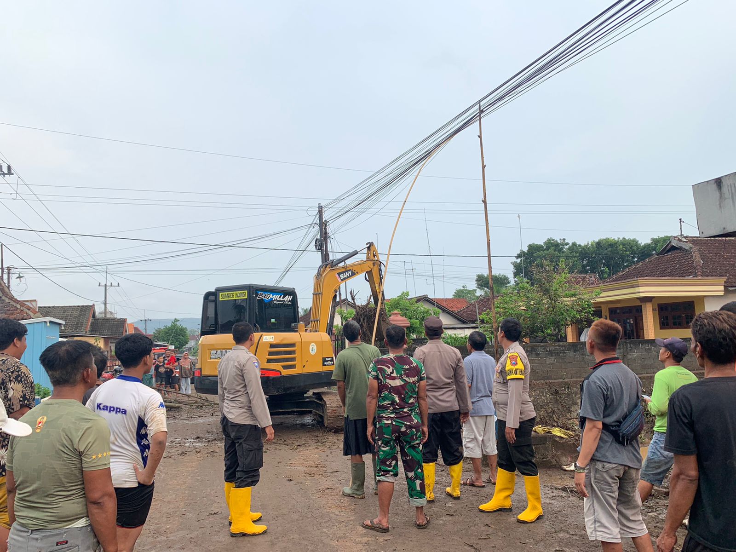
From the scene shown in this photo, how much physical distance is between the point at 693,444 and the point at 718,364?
16.0 inches

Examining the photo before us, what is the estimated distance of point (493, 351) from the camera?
12703mm

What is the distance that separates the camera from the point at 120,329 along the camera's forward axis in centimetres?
4472

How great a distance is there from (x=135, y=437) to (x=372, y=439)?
2.25 meters

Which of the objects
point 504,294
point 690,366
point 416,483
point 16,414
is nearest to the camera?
point 16,414

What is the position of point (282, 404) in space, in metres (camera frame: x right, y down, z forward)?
(-1.82, 2.72, 11.29)

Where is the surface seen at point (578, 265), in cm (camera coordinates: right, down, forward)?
(1733, -89, 4375)

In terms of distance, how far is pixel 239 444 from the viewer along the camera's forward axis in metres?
4.98

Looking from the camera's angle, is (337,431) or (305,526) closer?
(305,526)

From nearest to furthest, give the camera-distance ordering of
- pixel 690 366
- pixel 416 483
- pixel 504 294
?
pixel 416 483 < pixel 690 366 < pixel 504 294

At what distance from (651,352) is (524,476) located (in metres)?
9.96

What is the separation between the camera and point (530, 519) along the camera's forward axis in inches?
195

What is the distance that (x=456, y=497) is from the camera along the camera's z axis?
575 centimetres

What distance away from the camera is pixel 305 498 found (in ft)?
19.8

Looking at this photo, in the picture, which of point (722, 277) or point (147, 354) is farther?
point (722, 277)

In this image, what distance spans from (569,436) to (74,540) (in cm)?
665

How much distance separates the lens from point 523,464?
4.96 metres

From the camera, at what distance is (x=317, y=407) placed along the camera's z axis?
37.0 ft

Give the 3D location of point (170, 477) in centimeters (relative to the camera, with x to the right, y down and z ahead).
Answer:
(-275, 281, 742)

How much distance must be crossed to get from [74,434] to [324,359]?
824 centimetres

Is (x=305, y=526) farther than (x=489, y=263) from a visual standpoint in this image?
No

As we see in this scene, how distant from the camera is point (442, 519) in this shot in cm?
513

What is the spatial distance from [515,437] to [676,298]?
1685 centimetres
